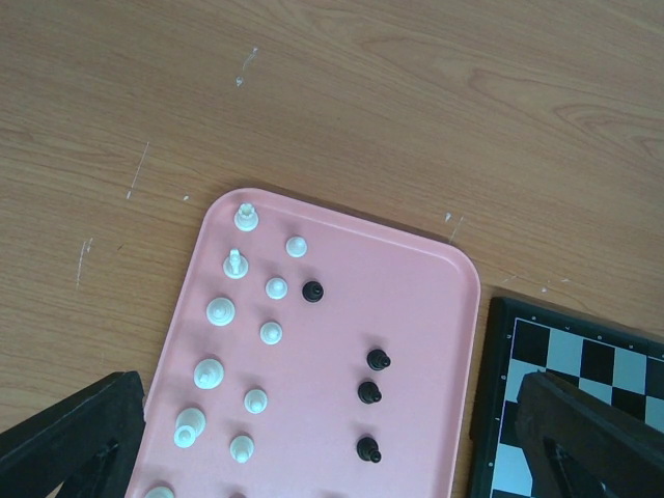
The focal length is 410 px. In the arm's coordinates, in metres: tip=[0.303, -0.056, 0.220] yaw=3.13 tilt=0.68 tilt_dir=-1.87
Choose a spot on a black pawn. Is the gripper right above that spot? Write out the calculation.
Black pawn: at (367, 446)
Spot straight below the gripper: (268, 358)
Error right in the image ≈ 0.071 m
Error up in the image ≈ -0.061 m
Image right, in the arm's axes = (cos(yaw), sin(yaw)) = (cos(3.13), sin(3.13)) = (-1.000, 0.012)
Image up, in the arm's axes = (-sin(yaw), cos(yaw)) = (-0.012, -1.000)
Move = error right * image right + error up * image up = 0.071 * (-1.000, 0.012) + (-0.061) * (-0.012, -1.000) = (-0.070, 0.062) m
Goal = tip + move = (0.303, -0.056) + (-0.070, 0.062) = (0.233, 0.006) m
Distance to move = sqrt((-0.070)^2 + 0.062^2) = 0.094 m
Lined up (within 0.02 m)? 0.094 >= 0.02, so no
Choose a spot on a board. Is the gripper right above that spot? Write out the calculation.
Board: at (616, 365)
Spot straight below the gripper: (268, 358)
Error right in the image ≈ 0.285 m
Error up in the image ≈ -0.009 m
Image right, in the arm's axes = (cos(yaw), sin(yaw)) = (cos(3.13), sin(3.13)) = (-1.000, 0.012)
Image up, in the arm's axes = (-sin(yaw), cos(yaw)) = (-0.012, -1.000)
Move = error right * image right + error up * image up = 0.285 * (-1.000, 0.012) + (-0.009) * (-0.012, -1.000) = (-0.285, 0.012) m
Goal = tip + move = (0.303, -0.056) + (-0.285, 0.012) = (0.018, -0.044) m
Distance to move = sqrt((-0.285)^2 + 0.012^2) = 0.285 m
Lined up (within 0.02 m)? 0.285 >= 0.02, so no
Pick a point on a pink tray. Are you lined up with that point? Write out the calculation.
Pink tray: at (402, 291)
Spot straight below the gripper: (268, 358)
Error right in the image ≈ 0.102 m
Error up in the image ≈ 0.050 m
Image right, in the arm's axes = (cos(yaw), sin(yaw)) = (cos(3.13), sin(3.13)) = (-1.000, 0.012)
Image up, in the arm's axes = (-sin(yaw), cos(yaw)) = (-0.012, -1.000)
Move = error right * image right + error up * image up = 0.102 * (-1.000, 0.012) + 0.050 * (-0.012, -1.000) = (-0.103, -0.049) m
Goal = tip + move = (0.303, -0.056) + (-0.103, -0.049) = (0.200, -0.105) m
Distance to move = sqrt((-0.103)^2 + (-0.049)^2) = 0.114 m
Lined up (within 0.02 m)? 0.114 >= 0.02, so no
